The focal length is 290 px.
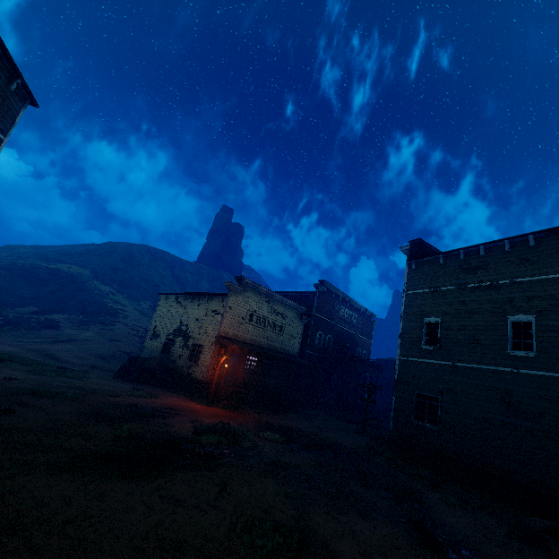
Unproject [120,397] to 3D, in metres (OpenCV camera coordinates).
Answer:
(-7.88, 5.85, 14.21)

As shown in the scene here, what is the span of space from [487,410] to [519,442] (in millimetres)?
1415

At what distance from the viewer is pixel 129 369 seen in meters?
20.0

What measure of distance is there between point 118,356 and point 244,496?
90.6 ft

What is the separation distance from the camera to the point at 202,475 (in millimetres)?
7434

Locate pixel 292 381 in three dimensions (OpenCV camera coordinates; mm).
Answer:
(1223, 9575, 26864)

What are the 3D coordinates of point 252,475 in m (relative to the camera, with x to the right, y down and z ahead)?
(-0.77, 5.52, 8.04)

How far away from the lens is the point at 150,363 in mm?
20517

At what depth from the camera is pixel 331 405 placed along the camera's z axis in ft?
89.0

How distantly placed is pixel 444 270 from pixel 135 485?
16.6 m

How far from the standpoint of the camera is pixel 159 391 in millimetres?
17874

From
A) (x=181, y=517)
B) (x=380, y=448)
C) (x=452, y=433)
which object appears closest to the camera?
(x=181, y=517)

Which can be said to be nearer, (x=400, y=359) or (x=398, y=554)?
(x=398, y=554)

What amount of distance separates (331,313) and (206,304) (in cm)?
1574

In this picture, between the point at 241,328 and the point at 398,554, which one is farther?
the point at 241,328

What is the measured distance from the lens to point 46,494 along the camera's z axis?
520cm

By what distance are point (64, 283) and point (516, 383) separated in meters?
54.1

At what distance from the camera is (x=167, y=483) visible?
6589 mm

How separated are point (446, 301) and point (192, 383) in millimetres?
17277

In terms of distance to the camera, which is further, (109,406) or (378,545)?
(109,406)

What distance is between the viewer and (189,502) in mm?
5964

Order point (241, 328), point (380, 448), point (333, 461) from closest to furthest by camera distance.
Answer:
point (333, 461), point (380, 448), point (241, 328)

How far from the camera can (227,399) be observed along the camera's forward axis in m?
17.5
